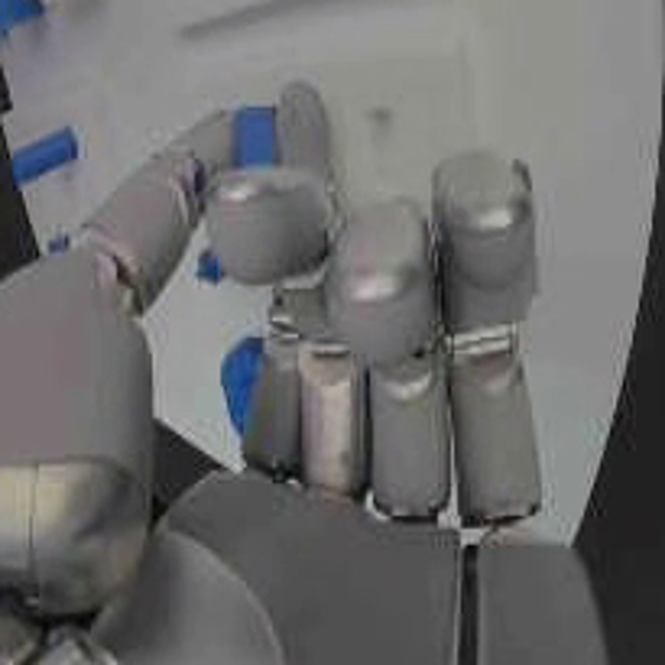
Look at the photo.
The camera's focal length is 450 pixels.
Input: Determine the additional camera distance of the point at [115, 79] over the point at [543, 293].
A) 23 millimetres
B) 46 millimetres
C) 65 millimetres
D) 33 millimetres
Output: B)
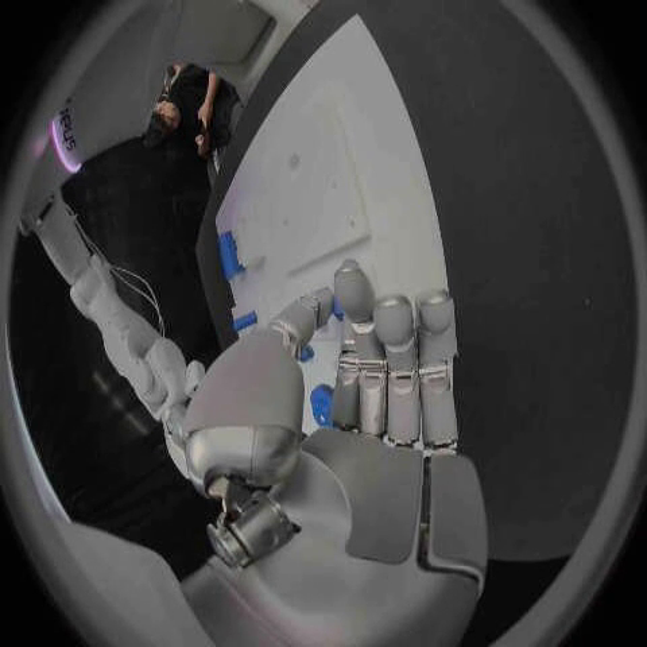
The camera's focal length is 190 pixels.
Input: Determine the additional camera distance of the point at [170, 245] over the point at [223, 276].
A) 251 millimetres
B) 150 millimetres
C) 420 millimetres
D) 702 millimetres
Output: C)
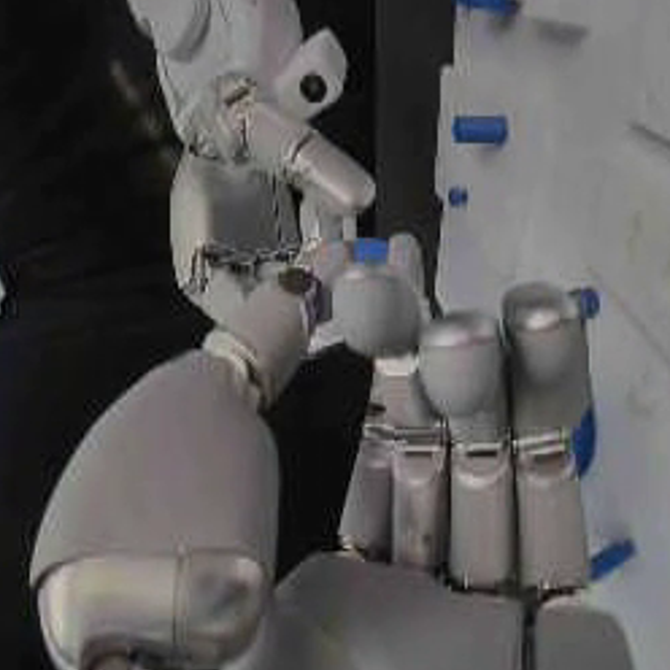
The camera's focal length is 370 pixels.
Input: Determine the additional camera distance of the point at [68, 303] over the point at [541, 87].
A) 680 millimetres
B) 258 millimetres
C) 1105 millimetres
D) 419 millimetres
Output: A)
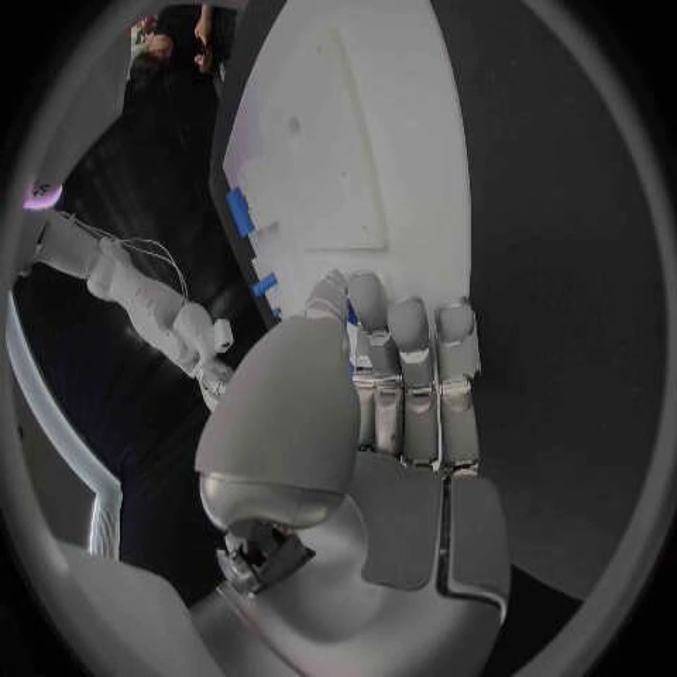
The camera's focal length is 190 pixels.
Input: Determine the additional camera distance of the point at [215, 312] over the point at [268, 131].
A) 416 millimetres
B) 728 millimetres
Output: B)
